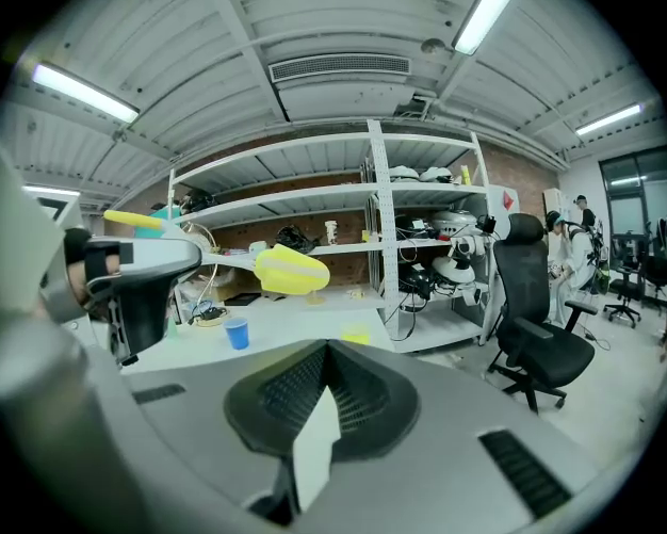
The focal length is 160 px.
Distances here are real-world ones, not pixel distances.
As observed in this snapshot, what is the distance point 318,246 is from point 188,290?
1.462 metres

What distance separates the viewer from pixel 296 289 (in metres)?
0.192

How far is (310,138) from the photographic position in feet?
3.322

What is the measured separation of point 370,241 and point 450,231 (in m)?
0.692

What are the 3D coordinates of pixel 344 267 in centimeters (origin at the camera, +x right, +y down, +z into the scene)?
(12.5, 0.0, 179.9)

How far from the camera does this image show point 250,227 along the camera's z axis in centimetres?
176.9

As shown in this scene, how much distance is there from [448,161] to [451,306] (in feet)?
5.563

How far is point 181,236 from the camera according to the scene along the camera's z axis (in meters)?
0.137

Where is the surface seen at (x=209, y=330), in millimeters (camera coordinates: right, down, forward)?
(-454, 238, 483)

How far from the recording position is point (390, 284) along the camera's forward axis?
44.51 inches

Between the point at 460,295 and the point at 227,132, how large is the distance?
3236mm

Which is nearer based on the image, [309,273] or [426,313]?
[309,273]

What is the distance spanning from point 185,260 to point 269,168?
1.673m

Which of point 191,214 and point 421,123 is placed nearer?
point 191,214

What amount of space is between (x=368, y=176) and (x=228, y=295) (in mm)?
1901

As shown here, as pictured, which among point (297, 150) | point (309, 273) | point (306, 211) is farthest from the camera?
point (306, 211)

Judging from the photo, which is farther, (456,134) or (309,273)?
(456,134)

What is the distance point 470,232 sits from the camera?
1048 millimetres

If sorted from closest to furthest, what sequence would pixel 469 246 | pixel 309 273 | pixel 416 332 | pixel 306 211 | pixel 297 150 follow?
pixel 309 273 → pixel 469 246 → pixel 297 150 → pixel 416 332 → pixel 306 211

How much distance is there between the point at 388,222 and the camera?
1.079m

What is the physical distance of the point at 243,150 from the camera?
165.5 cm

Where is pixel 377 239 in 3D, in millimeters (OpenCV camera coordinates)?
(360, -225, 1274)

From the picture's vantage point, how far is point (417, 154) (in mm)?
1240
